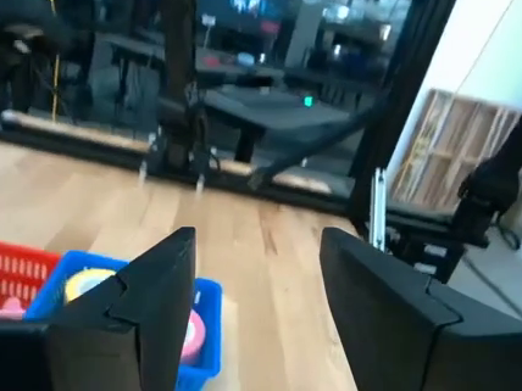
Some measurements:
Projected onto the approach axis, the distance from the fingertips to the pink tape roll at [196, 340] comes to 163 millimetres.
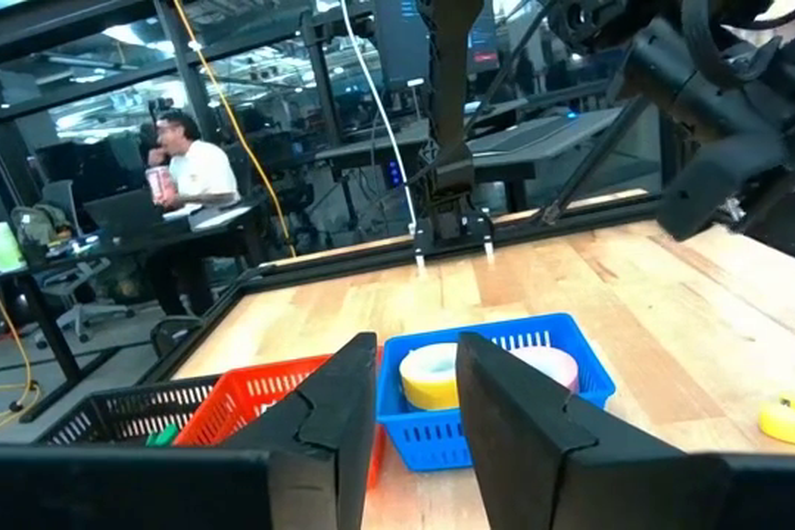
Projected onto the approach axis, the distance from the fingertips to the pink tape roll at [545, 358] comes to 204 millimetres.
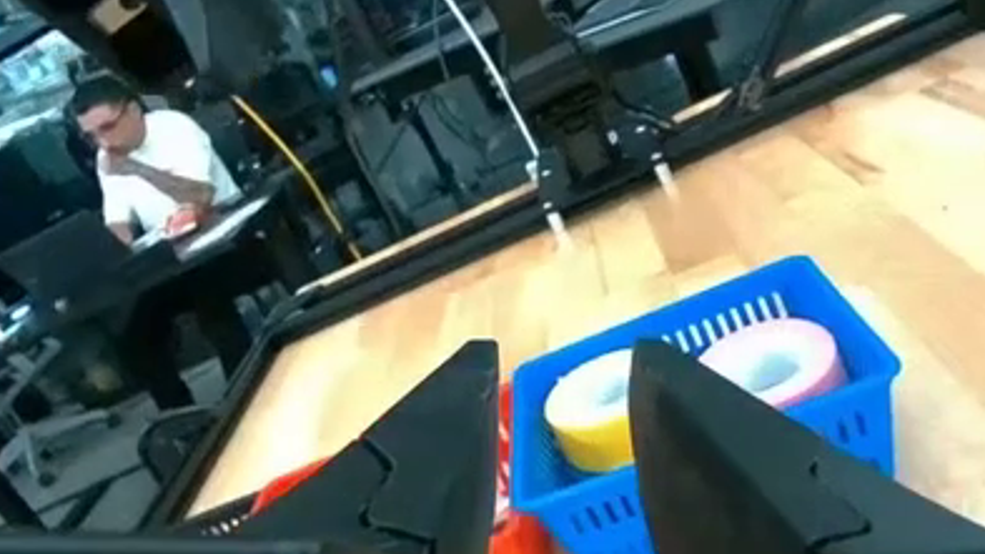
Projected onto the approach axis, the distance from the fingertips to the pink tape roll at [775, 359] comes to 201 millimetres.
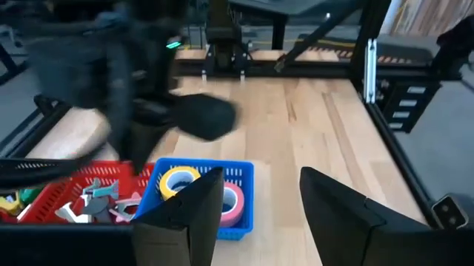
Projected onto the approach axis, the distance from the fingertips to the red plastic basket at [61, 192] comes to 215 millimetres.
